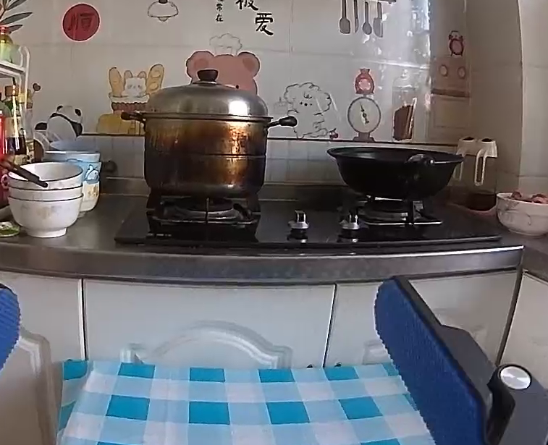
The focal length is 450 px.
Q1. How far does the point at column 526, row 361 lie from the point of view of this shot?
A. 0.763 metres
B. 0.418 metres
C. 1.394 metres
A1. A.

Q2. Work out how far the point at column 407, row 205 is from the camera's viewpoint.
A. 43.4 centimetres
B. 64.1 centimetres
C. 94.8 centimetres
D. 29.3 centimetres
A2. C.

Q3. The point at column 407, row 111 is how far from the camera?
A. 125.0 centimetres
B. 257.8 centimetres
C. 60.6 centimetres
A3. A.

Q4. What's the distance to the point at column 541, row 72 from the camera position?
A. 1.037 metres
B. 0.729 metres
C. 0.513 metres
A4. A.

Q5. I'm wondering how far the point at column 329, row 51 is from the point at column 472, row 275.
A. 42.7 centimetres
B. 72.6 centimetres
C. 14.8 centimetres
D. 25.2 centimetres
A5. B.

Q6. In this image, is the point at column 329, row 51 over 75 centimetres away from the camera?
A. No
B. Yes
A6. B.

